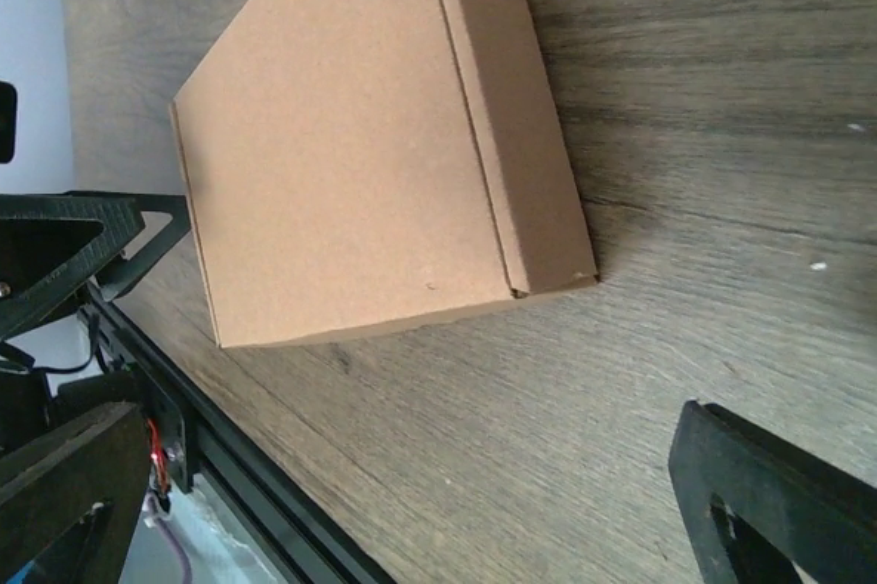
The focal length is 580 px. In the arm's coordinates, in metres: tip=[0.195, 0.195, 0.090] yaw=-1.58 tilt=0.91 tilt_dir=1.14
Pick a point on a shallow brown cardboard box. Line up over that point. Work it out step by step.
Shallow brown cardboard box: at (382, 184)
Spot straight below the gripper: (650, 343)
Offset right in the image: about -0.066 m
Offset up in the image: about 0.039 m
Image right, in the arm's axes = (cos(yaw), sin(yaw)) = (cos(-1.58), sin(-1.58)) = (-0.009, -1.000)
Image up, in the arm's axes = (-sin(yaw), cos(yaw)) = (1.000, -0.009)
Move = offset right * image right + offset up * image up = -0.066 * (-0.009, -1.000) + 0.039 * (1.000, -0.009) = (0.040, 0.066) m
New position = tip + move = (0.195, 0.195) + (0.040, 0.066) = (0.235, 0.261) m
Length of the move = sqrt(0.040^2 + 0.066^2) = 0.077 m
Lined up to begin with (within 0.02 m)? 0.077 >= 0.02, so no
